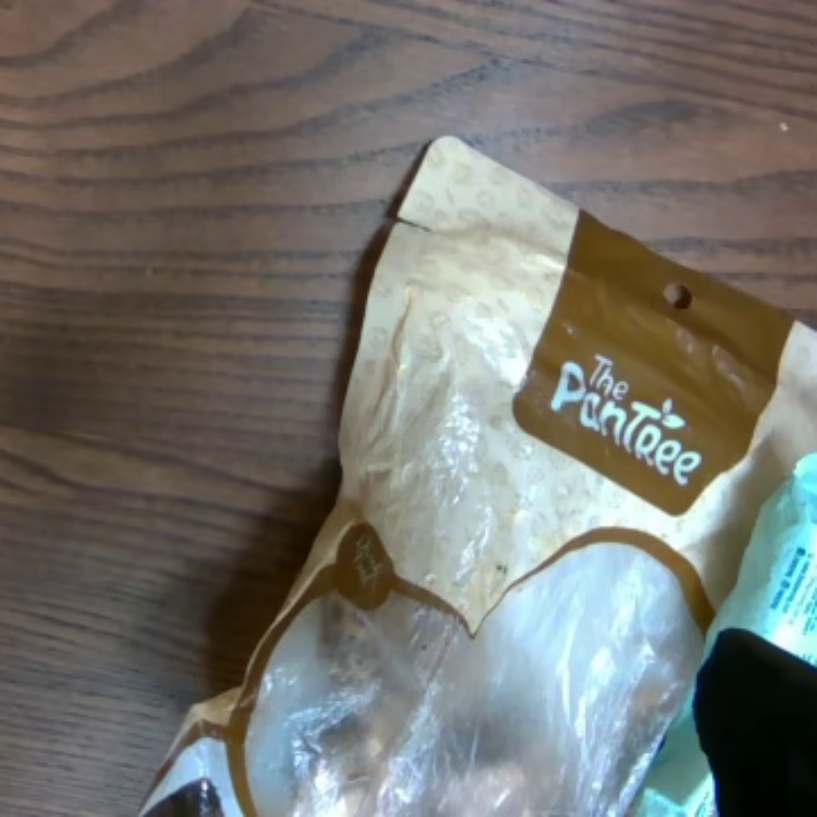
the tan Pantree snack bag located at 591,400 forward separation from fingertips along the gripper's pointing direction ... 9 centimetres
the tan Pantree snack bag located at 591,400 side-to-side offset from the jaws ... right 7 centimetres
